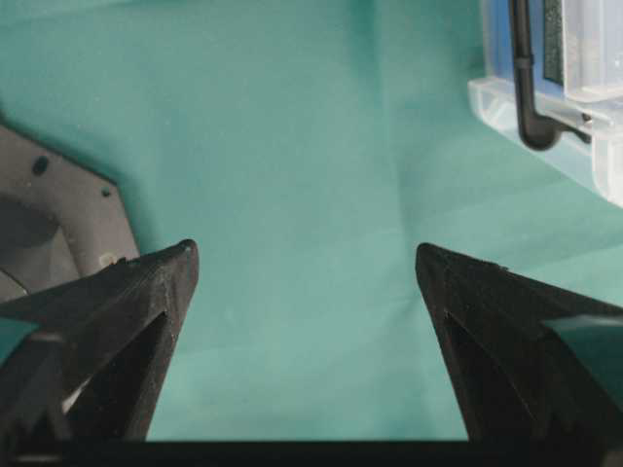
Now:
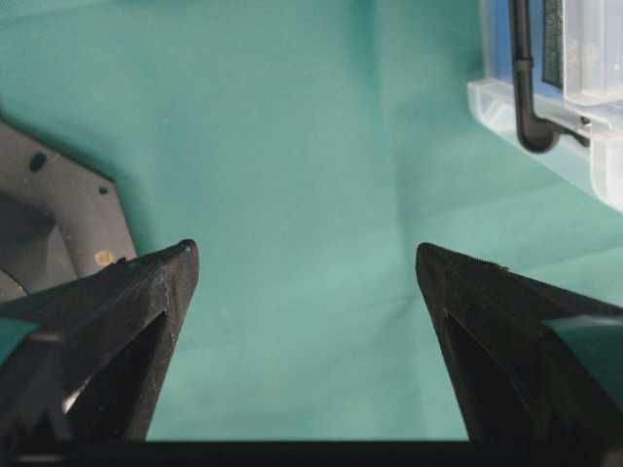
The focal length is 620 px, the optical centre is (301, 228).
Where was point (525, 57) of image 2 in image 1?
[525, 55]
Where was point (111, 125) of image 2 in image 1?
[112, 127]
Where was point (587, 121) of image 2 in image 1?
[588, 117]
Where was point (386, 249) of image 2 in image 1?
[389, 249]
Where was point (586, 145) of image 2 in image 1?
[588, 142]
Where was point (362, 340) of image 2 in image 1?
[366, 340]
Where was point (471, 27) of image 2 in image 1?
[471, 26]
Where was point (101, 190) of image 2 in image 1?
[104, 192]
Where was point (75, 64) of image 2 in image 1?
[76, 67]
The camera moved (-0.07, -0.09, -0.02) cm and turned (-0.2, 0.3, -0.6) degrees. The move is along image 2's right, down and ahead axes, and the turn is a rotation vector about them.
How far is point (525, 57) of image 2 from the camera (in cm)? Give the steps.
Same point in image 1: (525, 55)
Lens distortion: small
Corrected for the turn = (525, 55) rotated by (0.2, -0.3, 0.6) degrees = (523, 55)
Parallax in x = 523 - 525 = -2 px, too small to triangulate
Depth ≈ 30.7 cm
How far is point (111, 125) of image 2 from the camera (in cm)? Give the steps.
Same point in image 1: (112, 127)
Lens distortion: small
Corrected for the turn = (112, 127) rotated by (0.2, -0.3, 0.6) degrees = (109, 123)
Parallax in x = 109 - 111 = -2 px, too small to triangulate
Depth ≈ 38.1 cm
